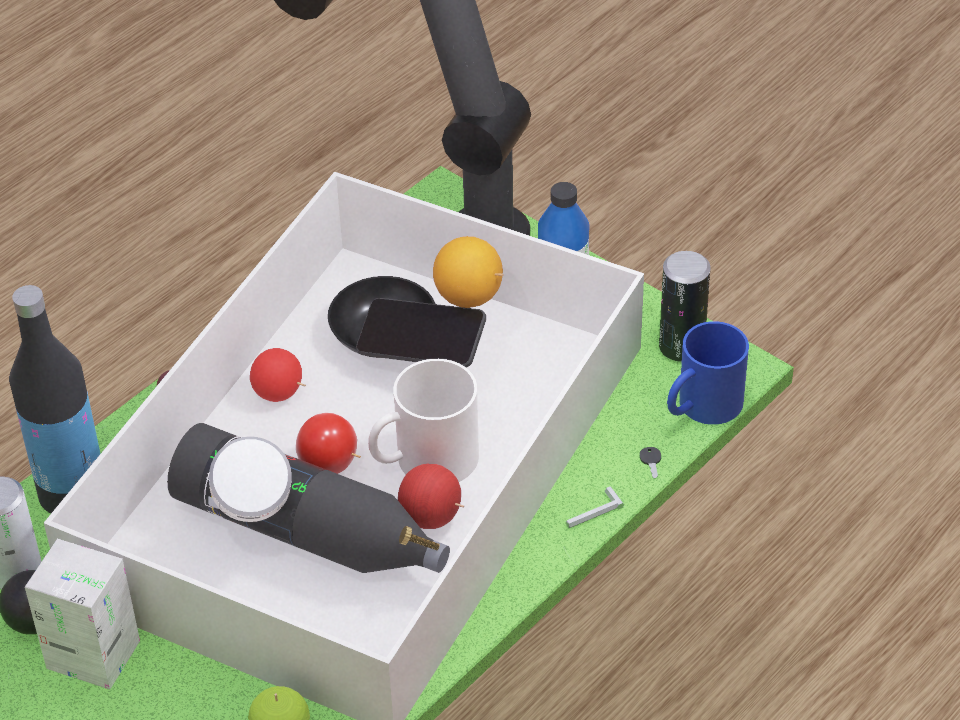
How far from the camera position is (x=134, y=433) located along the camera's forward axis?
7.820ft

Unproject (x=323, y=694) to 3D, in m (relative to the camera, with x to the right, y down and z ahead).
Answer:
(-0.157, 0.335, 2.244)

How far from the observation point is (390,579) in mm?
2366

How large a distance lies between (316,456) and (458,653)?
27.9 cm

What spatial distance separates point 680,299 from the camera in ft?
8.223

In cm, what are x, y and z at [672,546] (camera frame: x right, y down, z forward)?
(27.7, 26.8, 321.9)

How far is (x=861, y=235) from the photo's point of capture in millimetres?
3665

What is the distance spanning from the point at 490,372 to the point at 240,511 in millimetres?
403

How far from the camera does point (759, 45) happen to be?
4017 mm

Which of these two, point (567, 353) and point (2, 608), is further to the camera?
point (567, 353)

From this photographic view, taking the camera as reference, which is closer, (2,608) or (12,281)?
(2,608)

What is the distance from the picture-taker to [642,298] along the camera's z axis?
99.99 inches

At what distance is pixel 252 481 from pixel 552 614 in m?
0.925

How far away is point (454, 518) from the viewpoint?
2.423m

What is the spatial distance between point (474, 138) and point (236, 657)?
0.663m

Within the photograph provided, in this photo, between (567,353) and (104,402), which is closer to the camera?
(567,353)

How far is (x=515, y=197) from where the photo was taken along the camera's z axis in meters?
3.747
